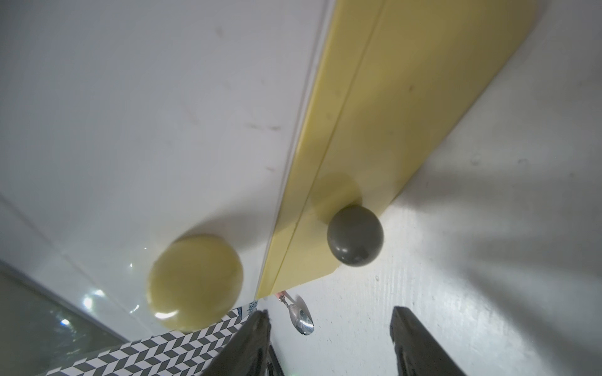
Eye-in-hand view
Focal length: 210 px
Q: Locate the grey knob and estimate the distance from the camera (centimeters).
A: column 354, row 236, 9.7 cm
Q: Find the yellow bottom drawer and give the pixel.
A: column 407, row 97
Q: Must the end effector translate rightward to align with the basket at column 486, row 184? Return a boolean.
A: I can't spot any basket.
